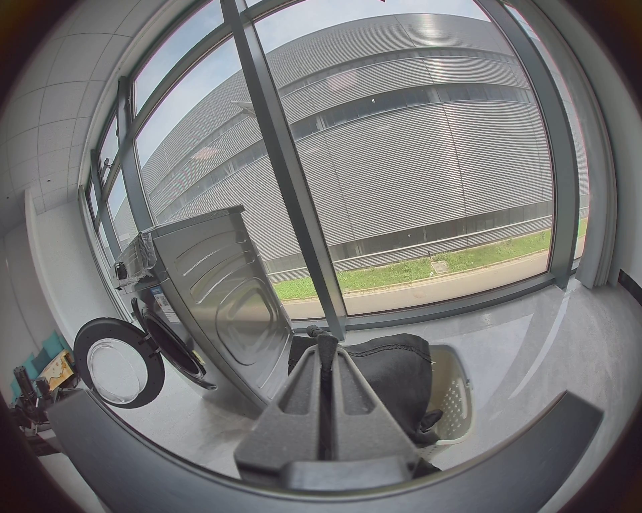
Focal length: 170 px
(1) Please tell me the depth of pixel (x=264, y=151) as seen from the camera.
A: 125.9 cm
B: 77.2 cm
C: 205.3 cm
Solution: B: 77.2 cm
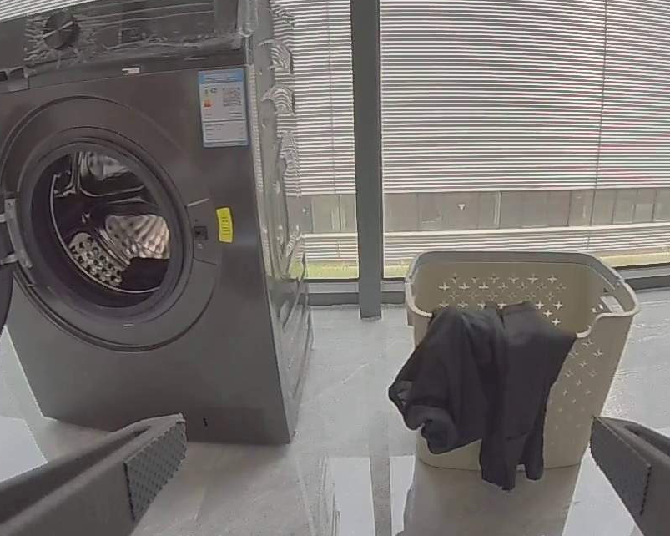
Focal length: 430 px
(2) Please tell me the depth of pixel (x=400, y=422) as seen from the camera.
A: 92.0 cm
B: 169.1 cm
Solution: A: 92.0 cm
